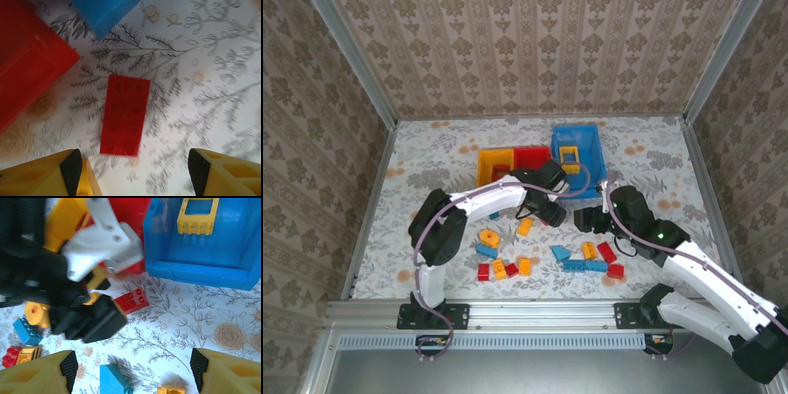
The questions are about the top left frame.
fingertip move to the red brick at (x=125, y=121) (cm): left by 1; up by 0; forward by 3
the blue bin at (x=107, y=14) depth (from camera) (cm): 8
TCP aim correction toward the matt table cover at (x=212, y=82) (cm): right by 7; up by 2
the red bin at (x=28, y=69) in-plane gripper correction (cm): left by 6; up by 5
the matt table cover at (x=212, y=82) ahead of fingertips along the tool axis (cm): 7
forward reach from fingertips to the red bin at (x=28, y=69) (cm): 2
